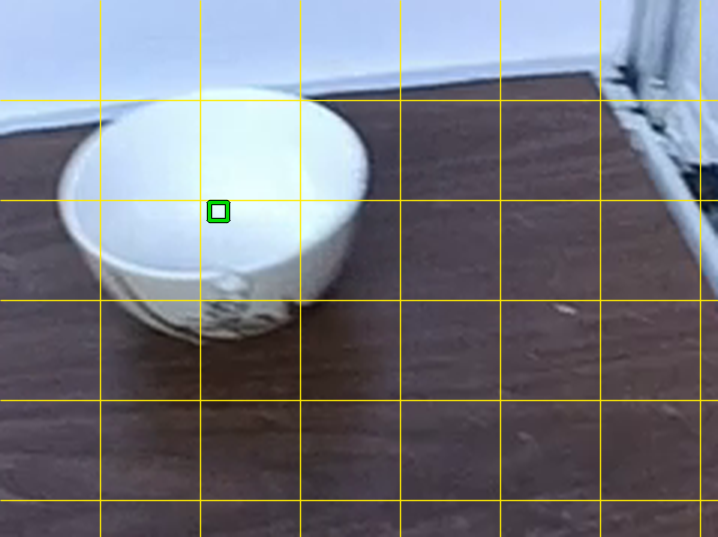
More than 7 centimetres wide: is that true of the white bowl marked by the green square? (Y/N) Y
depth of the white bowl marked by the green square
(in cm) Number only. 42.8
